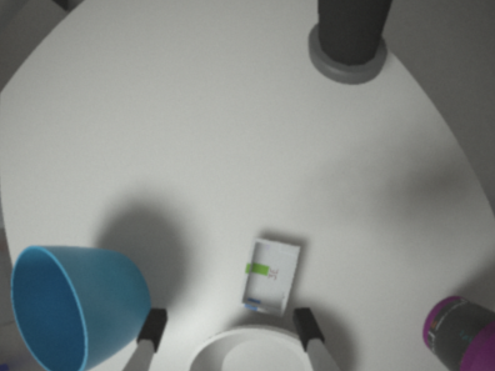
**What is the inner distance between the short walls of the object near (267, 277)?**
61 millimeters

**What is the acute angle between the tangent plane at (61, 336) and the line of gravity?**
3°

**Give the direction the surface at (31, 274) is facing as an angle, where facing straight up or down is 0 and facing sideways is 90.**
88°

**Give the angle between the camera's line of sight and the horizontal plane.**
74°

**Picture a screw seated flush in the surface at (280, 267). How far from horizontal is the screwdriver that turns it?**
90°

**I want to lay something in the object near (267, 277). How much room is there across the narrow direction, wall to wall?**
38 millimeters

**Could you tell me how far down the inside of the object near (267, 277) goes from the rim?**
12 millimeters

